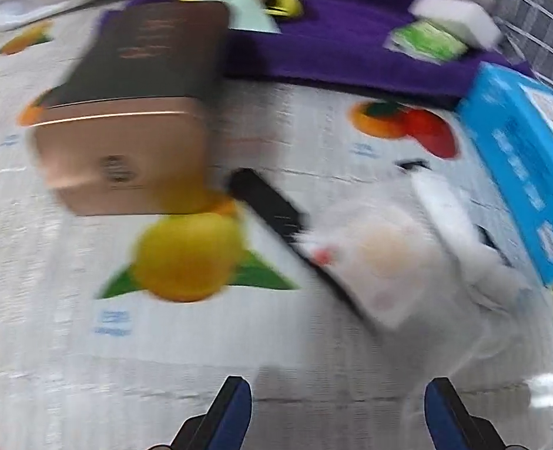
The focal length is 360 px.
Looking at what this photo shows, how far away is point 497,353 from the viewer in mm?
148

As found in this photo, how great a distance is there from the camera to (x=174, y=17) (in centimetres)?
17.3

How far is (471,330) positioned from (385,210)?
79mm

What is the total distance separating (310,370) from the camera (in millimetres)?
138

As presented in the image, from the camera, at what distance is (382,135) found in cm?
23.0

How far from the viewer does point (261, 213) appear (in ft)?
0.59

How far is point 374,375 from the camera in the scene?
13.9cm

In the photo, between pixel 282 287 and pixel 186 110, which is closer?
pixel 186 110

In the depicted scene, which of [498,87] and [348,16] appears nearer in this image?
[498,87]

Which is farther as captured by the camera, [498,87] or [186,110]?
[498,87]

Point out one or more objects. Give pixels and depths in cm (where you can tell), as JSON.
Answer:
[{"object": "clear pouch", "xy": [385, 260]}, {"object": "brown box", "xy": [133, 119], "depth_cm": 12.8}]

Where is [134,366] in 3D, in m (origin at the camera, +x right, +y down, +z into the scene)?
(-0.060, 0.054, 0.131)

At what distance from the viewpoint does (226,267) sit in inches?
6.38

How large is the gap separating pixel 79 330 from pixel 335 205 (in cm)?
13.9

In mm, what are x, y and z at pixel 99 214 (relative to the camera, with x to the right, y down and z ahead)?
(-91, -9, 171)

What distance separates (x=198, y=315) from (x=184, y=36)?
5.26 inches

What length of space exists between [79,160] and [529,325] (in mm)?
242

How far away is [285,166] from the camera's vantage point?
0.662 feet
